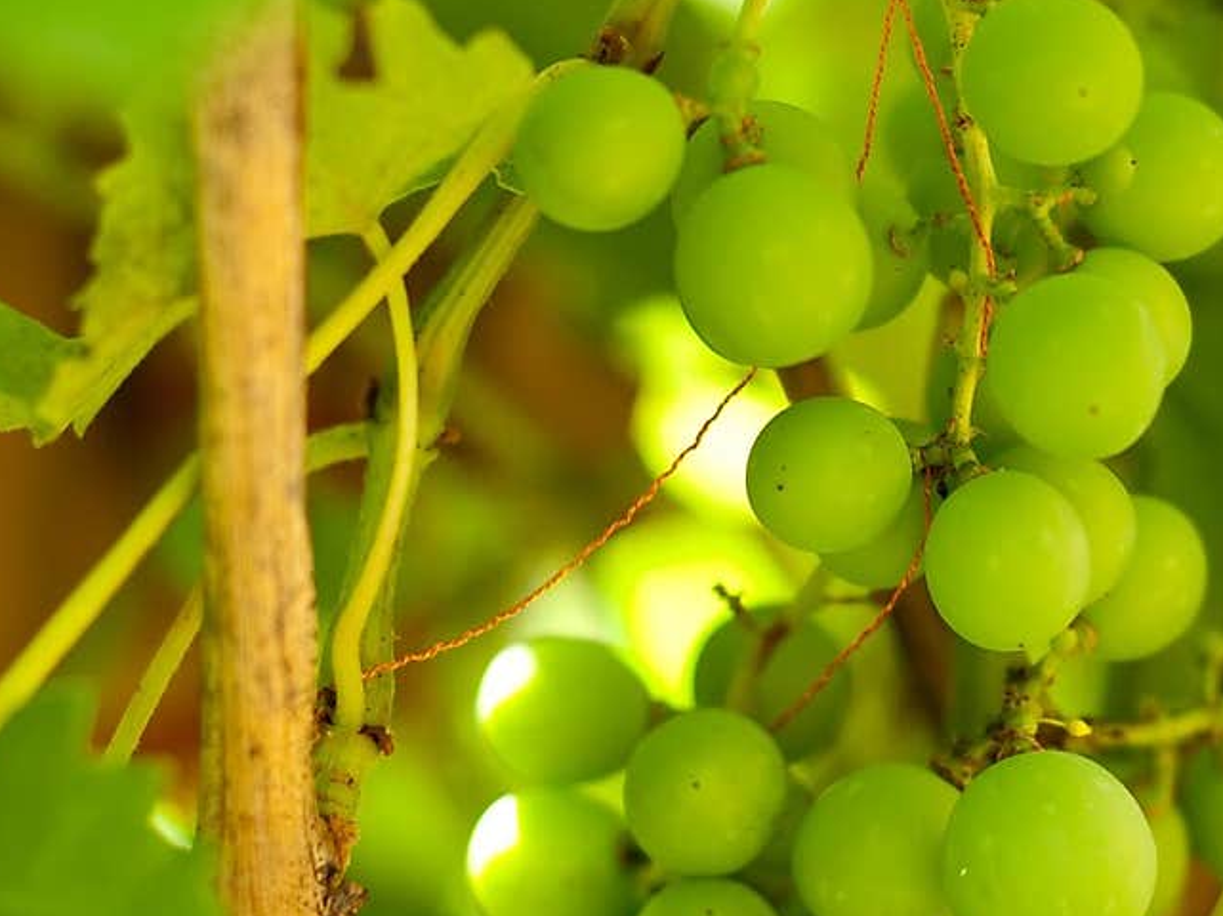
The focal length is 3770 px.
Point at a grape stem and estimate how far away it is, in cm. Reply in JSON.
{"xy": [384, 508], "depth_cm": 25.8}
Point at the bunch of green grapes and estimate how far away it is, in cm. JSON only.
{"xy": [987, 521], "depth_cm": 26.1}
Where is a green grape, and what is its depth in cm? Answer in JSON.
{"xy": [1048, 861], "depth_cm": 25.9}
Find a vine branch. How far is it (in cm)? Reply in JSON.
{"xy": [258, 596], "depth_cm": 23.4}
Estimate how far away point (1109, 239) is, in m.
0.277
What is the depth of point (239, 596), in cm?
23.4
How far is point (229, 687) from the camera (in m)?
0.237
